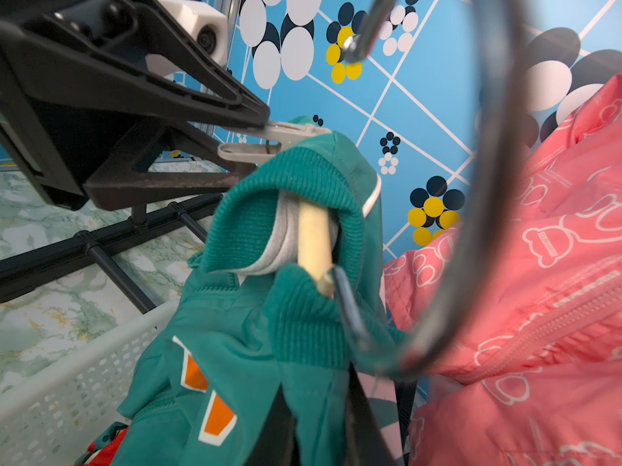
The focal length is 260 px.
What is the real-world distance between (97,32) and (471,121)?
1.506 feet

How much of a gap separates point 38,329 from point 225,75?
0.421 meters

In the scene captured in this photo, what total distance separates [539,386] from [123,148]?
0.927 ft

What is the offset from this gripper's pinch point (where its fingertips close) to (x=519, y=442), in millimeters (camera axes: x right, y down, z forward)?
(136, 80, 77)

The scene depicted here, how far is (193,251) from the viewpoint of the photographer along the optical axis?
0.517 meters

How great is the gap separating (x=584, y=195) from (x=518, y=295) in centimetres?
8.9

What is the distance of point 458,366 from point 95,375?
0.356m

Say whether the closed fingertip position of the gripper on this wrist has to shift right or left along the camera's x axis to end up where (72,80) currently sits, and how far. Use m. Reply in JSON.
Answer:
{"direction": "left", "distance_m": 0.080}

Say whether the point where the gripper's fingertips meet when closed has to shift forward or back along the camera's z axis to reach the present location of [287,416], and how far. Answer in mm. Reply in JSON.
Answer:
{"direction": "back", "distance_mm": 36}

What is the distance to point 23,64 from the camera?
8.1 centimetres

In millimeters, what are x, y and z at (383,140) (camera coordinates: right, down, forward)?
(139, -165, 492)

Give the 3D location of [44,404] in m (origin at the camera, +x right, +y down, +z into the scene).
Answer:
(-0.239, 0.143, 0.236)

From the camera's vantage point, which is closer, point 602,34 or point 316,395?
point 316,395

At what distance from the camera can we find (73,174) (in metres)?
0.113

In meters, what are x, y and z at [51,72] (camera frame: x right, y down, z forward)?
(-0.084, -0.049, 0.083)

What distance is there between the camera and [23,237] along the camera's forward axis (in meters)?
0.402

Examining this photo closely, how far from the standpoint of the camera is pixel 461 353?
23.6 cm

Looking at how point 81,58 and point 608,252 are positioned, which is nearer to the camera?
point 81,58

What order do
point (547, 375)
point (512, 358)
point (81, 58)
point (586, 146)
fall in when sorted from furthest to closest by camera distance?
1. point (586, 146)
2. point (512, 358)
3. point (547, 375)
4. point (81, 58)

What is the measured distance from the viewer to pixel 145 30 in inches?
4.54

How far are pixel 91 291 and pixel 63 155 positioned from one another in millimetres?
380

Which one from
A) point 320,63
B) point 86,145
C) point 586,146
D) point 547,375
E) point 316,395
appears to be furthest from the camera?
point 320,63

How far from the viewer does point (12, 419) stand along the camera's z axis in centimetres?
21.9

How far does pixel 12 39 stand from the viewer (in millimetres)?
76

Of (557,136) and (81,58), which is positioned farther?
(557,136)

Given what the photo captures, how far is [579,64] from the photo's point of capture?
32.1 centimetres

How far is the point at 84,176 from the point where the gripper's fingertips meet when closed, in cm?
13.0
